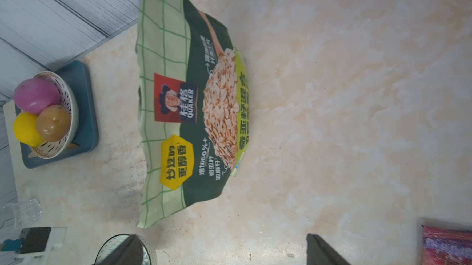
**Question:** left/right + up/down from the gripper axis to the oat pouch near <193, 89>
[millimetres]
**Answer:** Left by 37 millimetres, up by 43 millimetres.

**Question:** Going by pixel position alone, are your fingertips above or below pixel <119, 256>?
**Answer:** Above.

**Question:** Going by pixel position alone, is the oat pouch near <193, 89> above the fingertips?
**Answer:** Yes.

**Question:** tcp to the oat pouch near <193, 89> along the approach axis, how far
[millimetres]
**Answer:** 125 millimetres.

